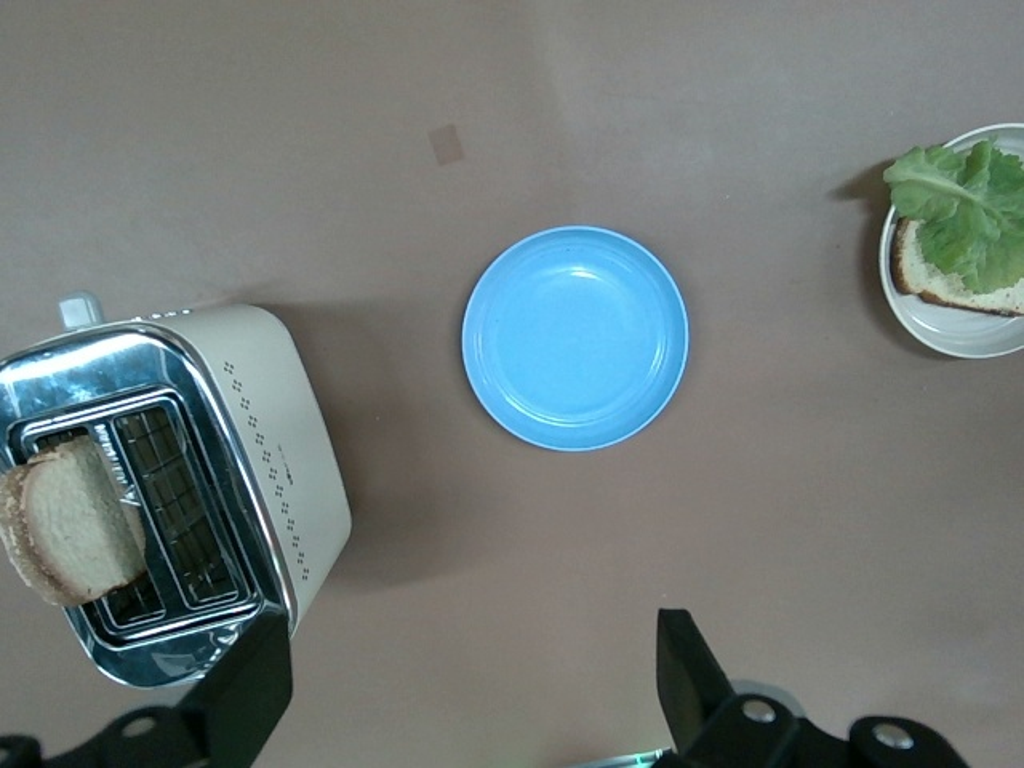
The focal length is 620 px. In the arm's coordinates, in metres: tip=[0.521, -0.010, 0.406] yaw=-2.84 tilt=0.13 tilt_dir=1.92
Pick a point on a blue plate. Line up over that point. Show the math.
Blue plate: at (573, 327)
Going straight down, the gripper lands at: (502, 362)
Error right in the picture ~ 0.065 m
Error up in the picture ~ 0.030 m
Picture right, in the arm's axes = (cos(yaw), sin(yaw)) = (cos(-2.84), sin(-2.84)) = (-0.955, -0.297)
Picture up, in the arm's axes = (-sin(yaw), cos(yaw)) = (0.297, -0.955)
Move = error right * picture right + error up * picture up = 0.065 * (-0.955, -0.297) + 0.030 * (0.297, -0.955) = (-0.053, -0.048) m
New position = tip + move = (0.521, -0.010) + (-0.053, -0.048) = (0.468, -0.058) m
Length of the move = sqrt((-0.053)**2 + (-0.048)**2) = 0.072 m
Lined up before the move (within 0.02 m)? 0.072 >= 0.02, so no
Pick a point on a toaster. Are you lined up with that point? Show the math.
Toaster: at (194, 399)
Going straight down, the gripper lands at: (502, 362)
Error right in the picture ~ -0.190 m
Error up in the picture ~ 0.012 m (measured in the arm's xy plane; from this camera angle, the point appears below the landing spot)
Picture right, in the arm's axes = (cos(yaw), sin(yaw)) = (cos(-2.84), sin(-2.84)) = (-0.955, -0.297)
Picture up, in the arm's axes = (-sin(yaw), cos(yaw)) = (0.297, -0.955)
Move = error right * picture right + error up * picture up = -0.190 * (-0.955, -0.297) + 0.012 * (0.297, -0.955) = (0.185, 0.045) m
New position = tip + move = (0.521, -0.010) + (0.185, 0.045) = (0.706, 0.035) m
Length of the move = sqrt(0.185**2 + 0.045**2) = 0.190 m
Lined up (within 0.02 m)? 0.190 >= 0.02, so no
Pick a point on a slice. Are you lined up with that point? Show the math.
Slice: at (76, 544)
Going straight down, the gripper lands at: (502, 362)
Error right in the picture ~ -0.262 m
Error up in the picture ~ -0.072 m
Picture right, in the arm's axes = (cos(yaw), sin(yaw)) = (cos(-2.84), sin(-2.84)) = (-0.955, -0.297)
Picture up, in the arm's axes = (-sin(yaw), cos(yaw)) = (0.297, -0.955)
Move = error right * picture right + error up * picture up = -0.262 * (-0.955, -0.297) + (-0.072) * (0.297, -0.955) = (0.229, 0.147) m
New position = tip + move = (0.521, -0.010) + (0.229, 0.147) = (0.750, 0.137) m
Length of the move = sqrt(0.229**2 + 0.147**2) = 0.272 m
Lined up (within 0.02 m)? 0.272 >= 0.02, so no
